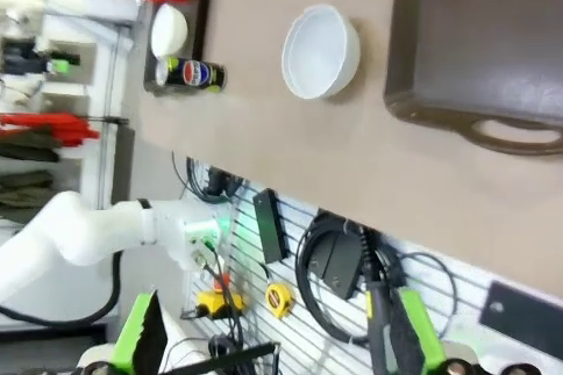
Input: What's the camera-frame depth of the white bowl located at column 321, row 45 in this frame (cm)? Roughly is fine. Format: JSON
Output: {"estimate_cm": 52}
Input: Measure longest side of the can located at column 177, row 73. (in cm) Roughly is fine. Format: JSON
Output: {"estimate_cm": 12}
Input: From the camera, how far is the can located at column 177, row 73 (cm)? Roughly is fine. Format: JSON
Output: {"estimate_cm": 68}
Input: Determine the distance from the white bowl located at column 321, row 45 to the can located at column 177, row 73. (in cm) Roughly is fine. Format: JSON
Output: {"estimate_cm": 27}
